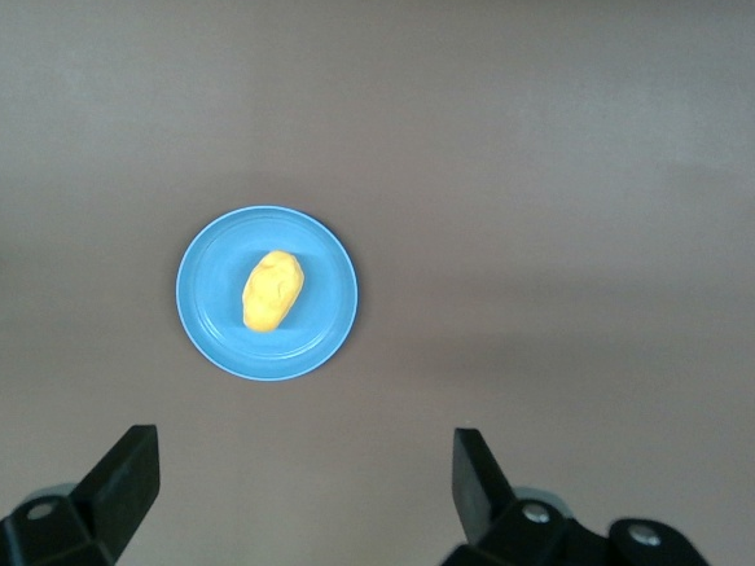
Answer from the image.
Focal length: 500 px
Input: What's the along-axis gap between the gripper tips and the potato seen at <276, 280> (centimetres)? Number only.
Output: 35.1
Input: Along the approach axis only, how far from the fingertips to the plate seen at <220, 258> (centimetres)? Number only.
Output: 40.4
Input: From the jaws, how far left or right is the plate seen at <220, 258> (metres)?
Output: left 0.123
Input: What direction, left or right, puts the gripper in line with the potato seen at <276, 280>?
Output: left
